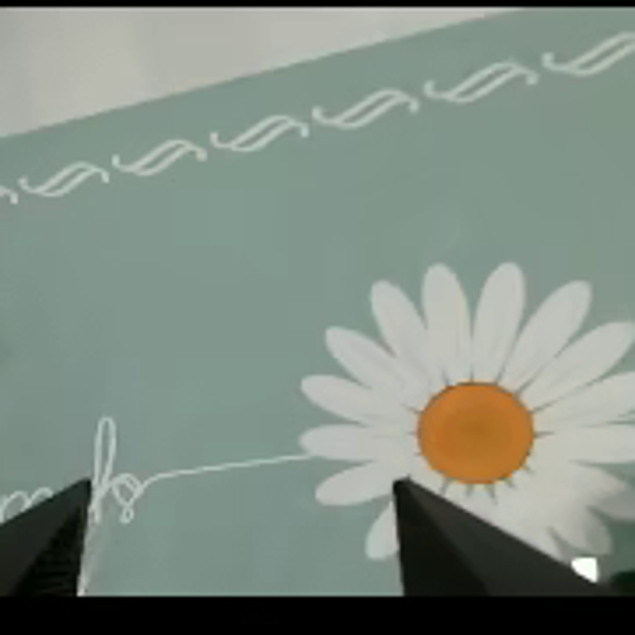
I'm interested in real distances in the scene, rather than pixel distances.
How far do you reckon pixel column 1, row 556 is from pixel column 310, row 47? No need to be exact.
Just about 19 centimeters.
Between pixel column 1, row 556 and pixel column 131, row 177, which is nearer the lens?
Pixel column 1, row 556 is the nearer one.
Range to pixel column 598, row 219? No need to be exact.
Roughly 27 centimeters.
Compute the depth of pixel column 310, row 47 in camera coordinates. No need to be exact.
About 27 centimeters from the camera.
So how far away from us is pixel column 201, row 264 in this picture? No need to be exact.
Depth: 28 centimeters.
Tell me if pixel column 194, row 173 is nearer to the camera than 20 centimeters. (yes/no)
no
